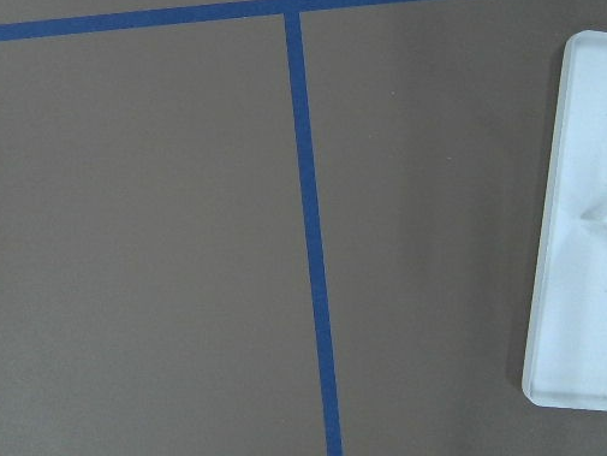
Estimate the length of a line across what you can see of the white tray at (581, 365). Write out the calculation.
True size ~ 24.3 cm
Edge pixels: (580, 33), (580, 408)
Size in pixels = 408 - 33 = 375 px
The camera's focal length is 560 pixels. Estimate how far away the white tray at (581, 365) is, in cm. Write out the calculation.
Depth = focal length * true size / size in pixels = 560 * 24.3 / 375 = 36.3 cm
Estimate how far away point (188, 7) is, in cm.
34.6
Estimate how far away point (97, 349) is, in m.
0.358
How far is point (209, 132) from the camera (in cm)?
35.2
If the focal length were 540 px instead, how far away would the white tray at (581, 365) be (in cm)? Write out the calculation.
Depth = focal length * true size / size in pixels = 540 * 24.3 / 375 = 35.0 cm
